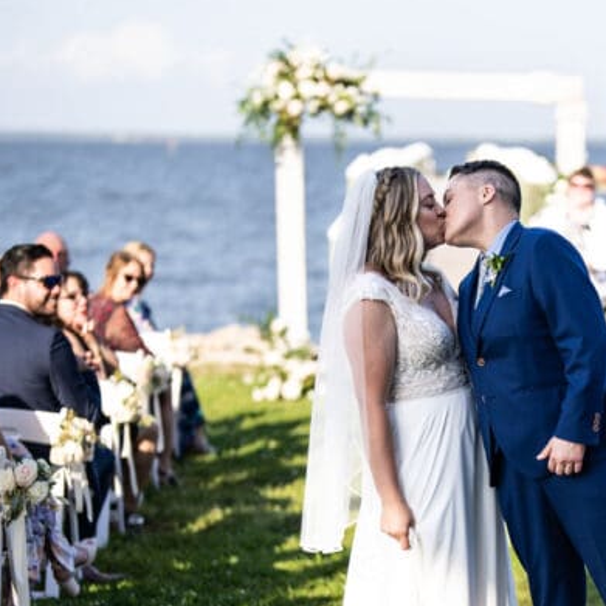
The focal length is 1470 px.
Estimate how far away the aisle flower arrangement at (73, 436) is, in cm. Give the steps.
Edge pixels: (72, 411), (57, 467)
Physical size ≈ 25.2 cm
Apparent size = √((72 − 57)² + (467 − 411)²) = 58 px
Depth = focal length × physical size / apparent size = 1470 × 25.2 / 58 = 638.7 cm
